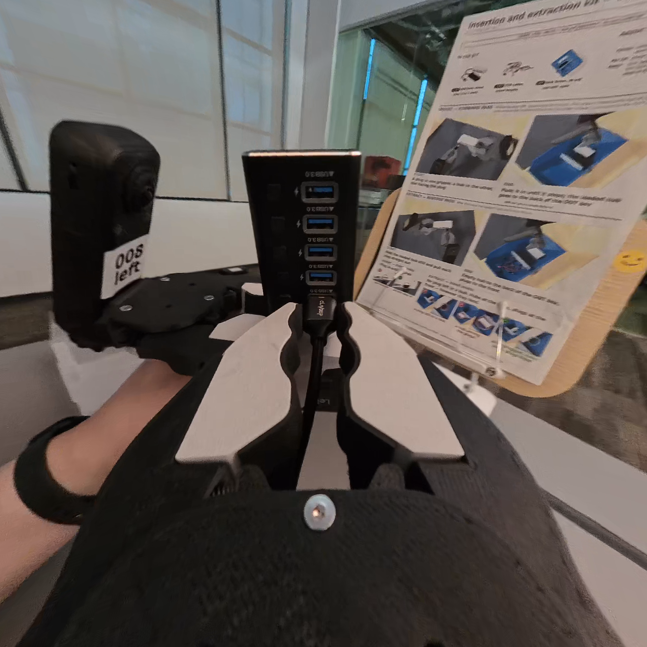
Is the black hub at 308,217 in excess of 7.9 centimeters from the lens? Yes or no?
Yes.
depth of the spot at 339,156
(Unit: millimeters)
114 millimeters.
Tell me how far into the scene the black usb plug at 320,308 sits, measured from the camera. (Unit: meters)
0.141 meters.
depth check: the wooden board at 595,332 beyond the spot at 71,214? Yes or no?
Yes.
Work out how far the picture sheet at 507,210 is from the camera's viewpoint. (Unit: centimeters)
35.8 centimeters.
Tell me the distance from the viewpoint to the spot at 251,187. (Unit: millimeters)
122 millimeters.
